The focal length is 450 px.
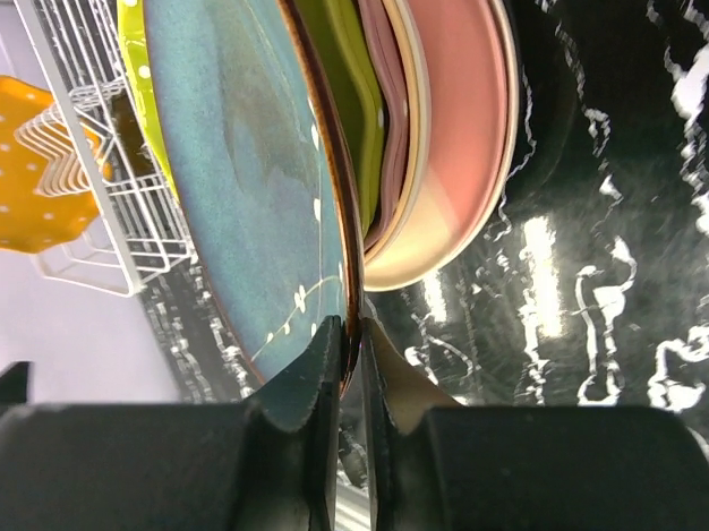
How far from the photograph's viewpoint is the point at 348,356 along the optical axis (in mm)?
133

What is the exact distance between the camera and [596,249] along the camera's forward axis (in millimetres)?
233

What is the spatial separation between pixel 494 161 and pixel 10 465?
19.7 centimetres

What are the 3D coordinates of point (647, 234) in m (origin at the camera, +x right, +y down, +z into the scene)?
(0.144, -0.015, 0.215)

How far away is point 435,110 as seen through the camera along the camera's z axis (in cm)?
21.0

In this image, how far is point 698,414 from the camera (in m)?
0.231

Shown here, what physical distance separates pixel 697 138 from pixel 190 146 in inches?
9.76

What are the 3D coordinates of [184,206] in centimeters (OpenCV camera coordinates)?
(-10.6, -3.7, 27.7)

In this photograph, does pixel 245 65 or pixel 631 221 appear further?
pixel 631 221

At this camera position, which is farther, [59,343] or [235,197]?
[59,343]

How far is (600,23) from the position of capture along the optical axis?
0.195 meters

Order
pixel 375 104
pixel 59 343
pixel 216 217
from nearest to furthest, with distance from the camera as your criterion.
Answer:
pixel 375 104
pixel 216 217
pixel 59 343

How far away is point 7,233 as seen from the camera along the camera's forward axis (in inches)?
19.39

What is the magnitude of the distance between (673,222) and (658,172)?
0.025 m

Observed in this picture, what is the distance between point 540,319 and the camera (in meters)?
0.269

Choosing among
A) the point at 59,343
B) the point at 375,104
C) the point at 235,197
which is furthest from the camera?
the point at 59,343

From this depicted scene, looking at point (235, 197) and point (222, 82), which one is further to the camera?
point (235, 197)

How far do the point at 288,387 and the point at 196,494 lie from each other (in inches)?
2.21

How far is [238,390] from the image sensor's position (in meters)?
0.598

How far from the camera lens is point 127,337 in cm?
78.5

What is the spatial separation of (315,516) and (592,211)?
0.213 m

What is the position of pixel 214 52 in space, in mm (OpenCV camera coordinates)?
(-62, -95, 197)

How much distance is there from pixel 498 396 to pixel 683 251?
155 mm
